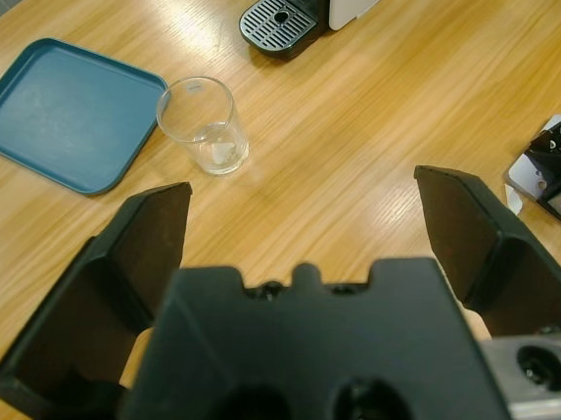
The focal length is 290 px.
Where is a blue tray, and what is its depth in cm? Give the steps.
Location: (68, 112)
Edge pixels: (40, 172), (97, 54)
Size in pixels = √((97 - 40)² + (172 - 54)²) = 131 px
True size ≈ 17.2 cm
Distance = focal length × true size / size in pixels = 290 × 17.2 / 131 = 38.1 cm
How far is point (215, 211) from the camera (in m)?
0.327
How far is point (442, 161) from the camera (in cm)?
33.5
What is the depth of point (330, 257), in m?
0.308
